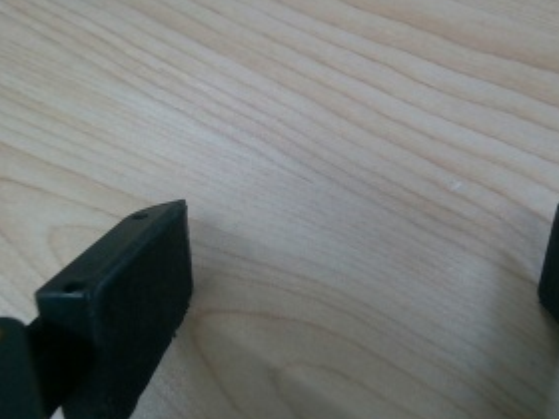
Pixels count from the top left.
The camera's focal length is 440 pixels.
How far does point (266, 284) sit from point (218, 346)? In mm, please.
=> 17 mm
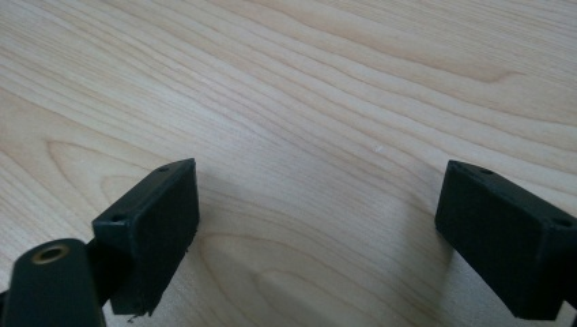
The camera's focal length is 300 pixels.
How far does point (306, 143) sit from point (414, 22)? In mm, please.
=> 91 mm
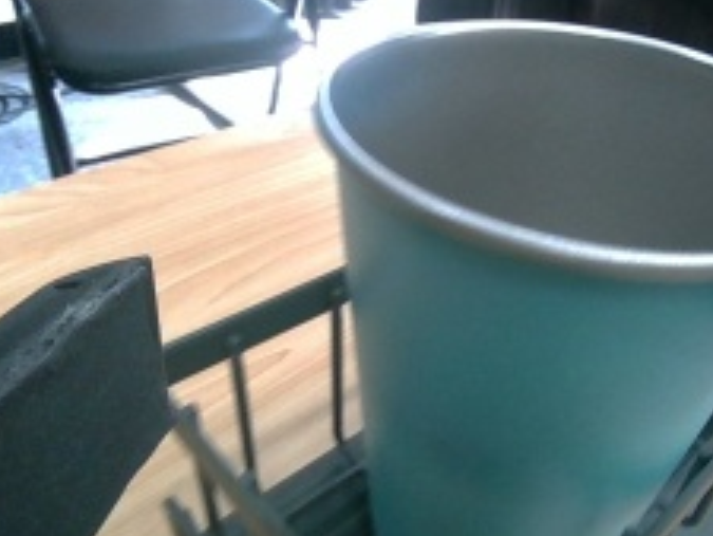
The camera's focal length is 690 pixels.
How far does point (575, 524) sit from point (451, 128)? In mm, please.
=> 86 mm
